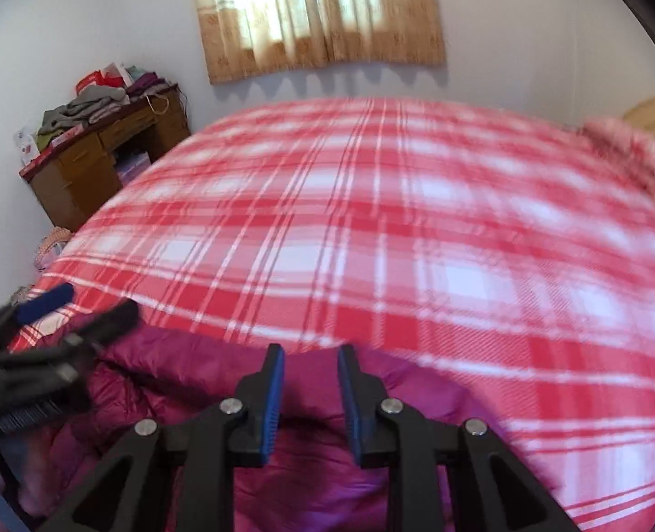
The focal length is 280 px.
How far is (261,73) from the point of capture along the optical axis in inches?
56.12

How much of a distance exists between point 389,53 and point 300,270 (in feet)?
5.33

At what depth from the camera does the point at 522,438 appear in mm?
122

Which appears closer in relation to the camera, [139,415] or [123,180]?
[139,415]

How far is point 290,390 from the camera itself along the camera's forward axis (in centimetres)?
13.8

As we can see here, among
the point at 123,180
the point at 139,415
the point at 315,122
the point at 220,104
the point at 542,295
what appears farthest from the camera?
the point at 220,104

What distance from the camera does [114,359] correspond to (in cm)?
15.3

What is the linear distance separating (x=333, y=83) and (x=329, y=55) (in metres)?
0.21

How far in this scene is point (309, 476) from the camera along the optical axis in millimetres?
110

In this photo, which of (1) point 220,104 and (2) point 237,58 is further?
(1) point 220,104

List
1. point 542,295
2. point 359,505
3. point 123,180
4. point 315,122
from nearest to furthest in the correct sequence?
point 359,505 < point 542,295 < point 315,122 < point 123,180

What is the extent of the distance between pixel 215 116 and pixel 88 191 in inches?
42.14

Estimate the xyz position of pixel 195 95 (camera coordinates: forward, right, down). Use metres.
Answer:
(1.588, -0.915, -1.256)

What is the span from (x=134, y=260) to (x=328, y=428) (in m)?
0.31

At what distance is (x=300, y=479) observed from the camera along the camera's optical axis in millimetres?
108

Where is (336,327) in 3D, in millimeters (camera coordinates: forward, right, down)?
(203, 7, 45)

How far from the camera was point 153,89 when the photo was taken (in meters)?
1.33

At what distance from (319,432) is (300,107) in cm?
89.8

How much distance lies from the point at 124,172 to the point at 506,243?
1.83 m

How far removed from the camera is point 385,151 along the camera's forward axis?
433mm

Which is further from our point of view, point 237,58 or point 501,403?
point 237,58

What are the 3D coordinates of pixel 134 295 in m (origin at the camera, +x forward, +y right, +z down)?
(0.247, -0.207, 0.029)

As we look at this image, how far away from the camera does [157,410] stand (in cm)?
14.6
